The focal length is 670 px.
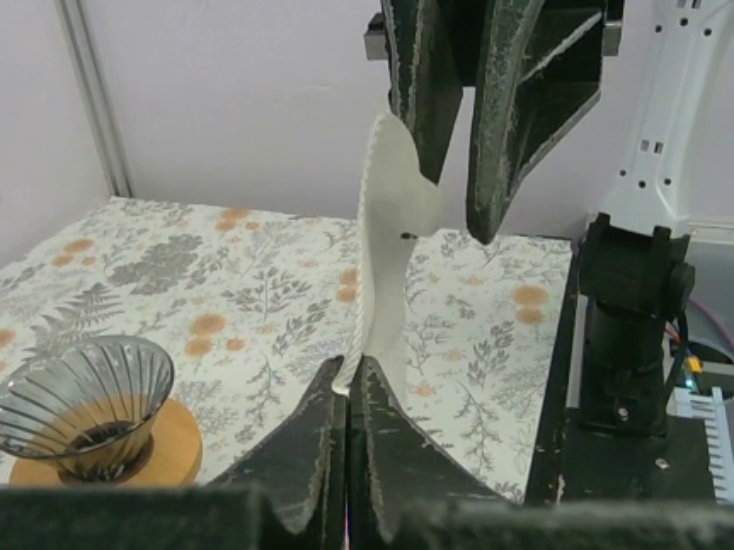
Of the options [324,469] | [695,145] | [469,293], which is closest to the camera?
[324,469]

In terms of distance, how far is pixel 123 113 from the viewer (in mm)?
1024

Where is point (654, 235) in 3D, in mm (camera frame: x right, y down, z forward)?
(224, -31, 522)

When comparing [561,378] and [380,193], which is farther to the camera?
[561,378]

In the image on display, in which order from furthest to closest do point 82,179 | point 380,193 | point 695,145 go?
point 82,179, point 695,145, point 380,193

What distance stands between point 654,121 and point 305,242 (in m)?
0.480

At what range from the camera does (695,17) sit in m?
0.473

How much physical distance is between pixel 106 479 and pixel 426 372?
1.061 ft

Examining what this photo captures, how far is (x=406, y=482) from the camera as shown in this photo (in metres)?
0.079

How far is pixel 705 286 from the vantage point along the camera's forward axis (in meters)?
0.726

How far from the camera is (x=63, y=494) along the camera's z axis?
0.035 meters

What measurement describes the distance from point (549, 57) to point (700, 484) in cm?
43.9

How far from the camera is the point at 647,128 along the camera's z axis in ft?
1.672

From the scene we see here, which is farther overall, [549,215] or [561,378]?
[549,215]

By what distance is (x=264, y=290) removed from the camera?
2.575 feet

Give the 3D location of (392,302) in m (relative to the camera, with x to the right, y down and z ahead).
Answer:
(0.006, 0.006, 0.151)

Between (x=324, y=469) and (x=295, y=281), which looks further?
(x=295, y=281)

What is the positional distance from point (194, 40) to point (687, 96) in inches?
26.53

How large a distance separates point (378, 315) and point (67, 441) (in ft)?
1.174

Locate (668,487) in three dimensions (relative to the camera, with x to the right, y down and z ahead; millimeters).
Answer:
(226, 160, 499)

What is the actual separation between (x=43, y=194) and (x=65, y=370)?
605 mm

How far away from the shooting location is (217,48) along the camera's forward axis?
923mm

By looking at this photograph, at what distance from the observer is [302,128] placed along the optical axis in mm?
944
